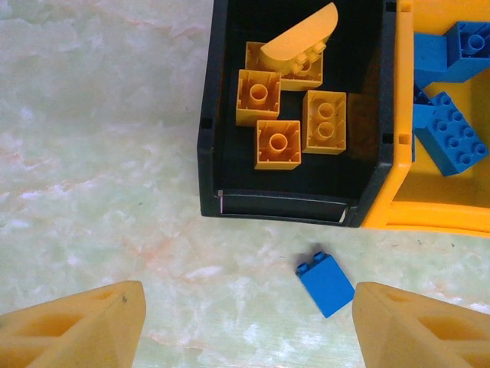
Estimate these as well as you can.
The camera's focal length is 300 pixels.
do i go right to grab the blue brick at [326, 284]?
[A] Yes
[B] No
[A]

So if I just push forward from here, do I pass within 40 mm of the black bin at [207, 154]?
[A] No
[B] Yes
[B]

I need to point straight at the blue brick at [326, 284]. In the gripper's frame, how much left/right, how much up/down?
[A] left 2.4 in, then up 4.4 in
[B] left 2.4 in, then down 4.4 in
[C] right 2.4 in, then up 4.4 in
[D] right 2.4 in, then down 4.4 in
[D]

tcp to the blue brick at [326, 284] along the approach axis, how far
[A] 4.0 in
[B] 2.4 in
[A]

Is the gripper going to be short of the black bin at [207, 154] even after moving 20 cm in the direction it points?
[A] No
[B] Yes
[A]

